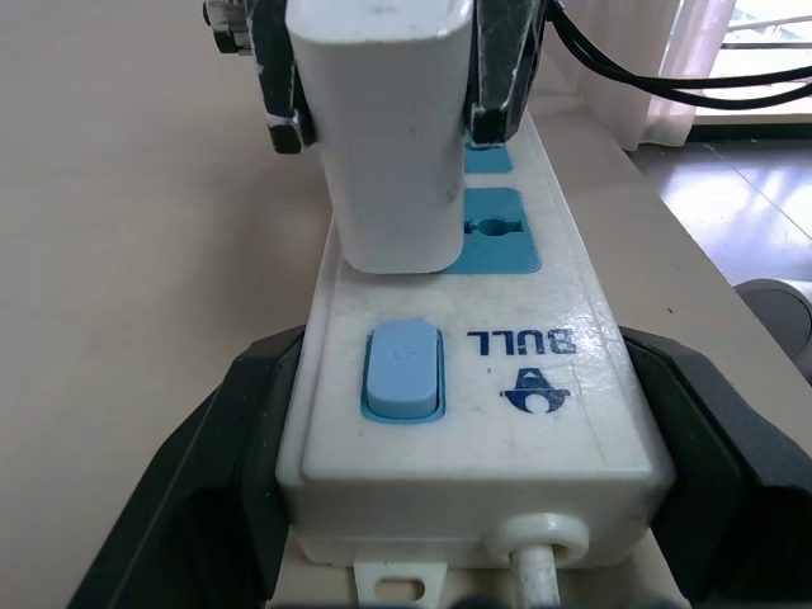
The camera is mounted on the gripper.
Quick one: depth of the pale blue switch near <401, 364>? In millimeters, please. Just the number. 76
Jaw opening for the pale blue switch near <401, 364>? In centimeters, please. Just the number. 1.1
